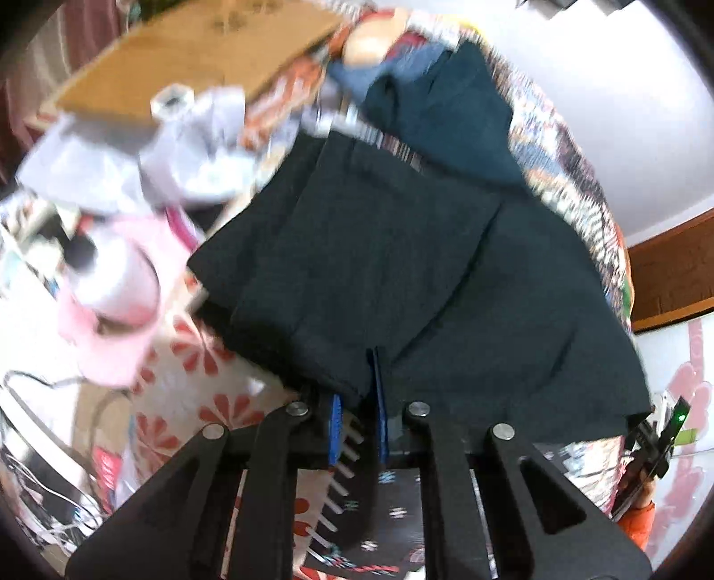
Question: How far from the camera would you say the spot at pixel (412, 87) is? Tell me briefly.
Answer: It's 274 mm away.

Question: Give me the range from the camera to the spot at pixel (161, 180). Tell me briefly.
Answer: 199 mm.

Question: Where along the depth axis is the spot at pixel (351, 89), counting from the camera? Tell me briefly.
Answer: I'd estimate 258 mm.

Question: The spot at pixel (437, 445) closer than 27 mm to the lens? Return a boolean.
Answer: False

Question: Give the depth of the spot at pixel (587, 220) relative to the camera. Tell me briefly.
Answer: Somewhere near 363 mm.

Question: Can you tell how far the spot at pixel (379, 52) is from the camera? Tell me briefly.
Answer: Maybe 330 mm.

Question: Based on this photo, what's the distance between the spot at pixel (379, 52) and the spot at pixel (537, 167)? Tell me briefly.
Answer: Straight line: 330 mm.

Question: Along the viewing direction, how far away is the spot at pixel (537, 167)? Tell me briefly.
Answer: Close to 363 mm.

